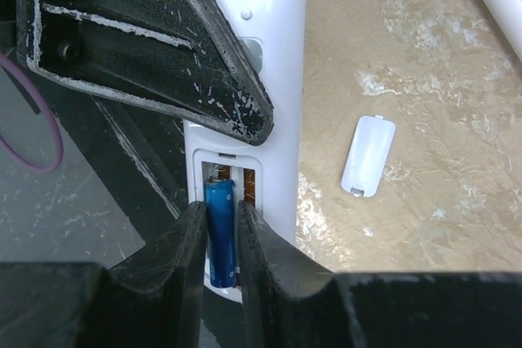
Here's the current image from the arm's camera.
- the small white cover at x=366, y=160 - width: 3 cm.
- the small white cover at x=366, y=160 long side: 6 cm.
